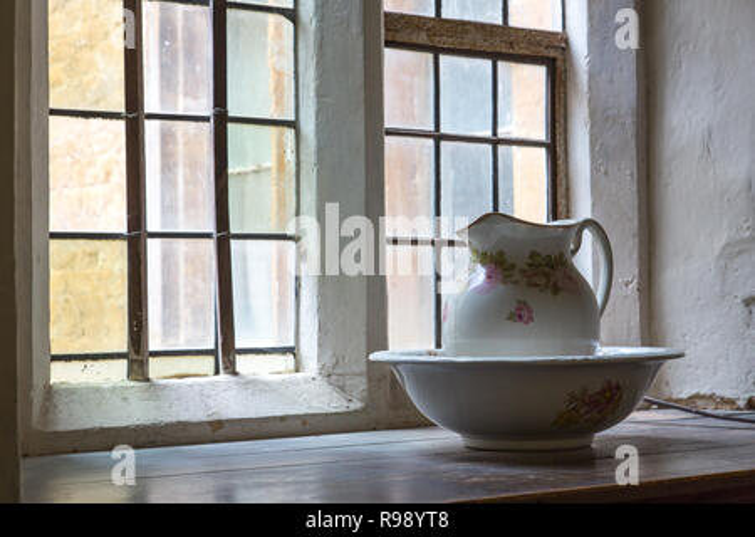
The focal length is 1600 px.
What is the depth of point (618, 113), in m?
2.621
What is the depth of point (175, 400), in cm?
228.4
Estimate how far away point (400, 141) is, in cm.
254.5
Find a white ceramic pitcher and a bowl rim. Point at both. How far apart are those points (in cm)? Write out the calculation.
White ceramic pitcher: pixel (527, 291), depth ≈ 204.9 cm
Bowl rim: pixel (534, 361), depth ≈ 193.8 cm
Offset across the image ≈ 8.4 cm
Depth offset = 204.9 − 193.8 = 11.1 cm
Straight-line distance = √(offset across the image² + depth offset²) = √(8.4² + 11.1²) = 13.9 cm
